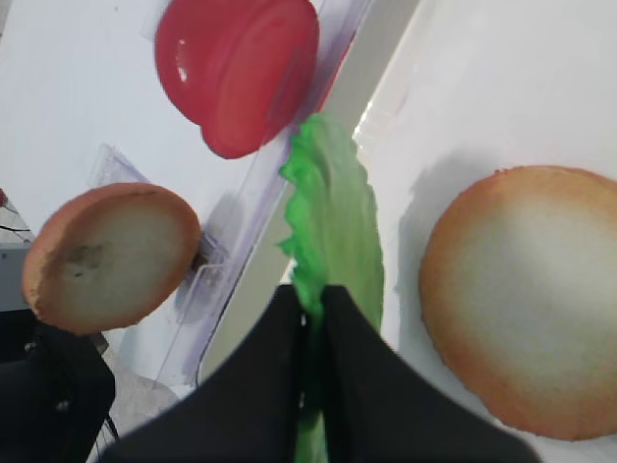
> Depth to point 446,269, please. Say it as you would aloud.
twenty centimetres
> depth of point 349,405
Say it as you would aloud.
seven centimetres
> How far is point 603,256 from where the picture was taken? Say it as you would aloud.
seventeen centimetres
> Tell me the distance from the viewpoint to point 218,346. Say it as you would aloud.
twenty-seven centimetres
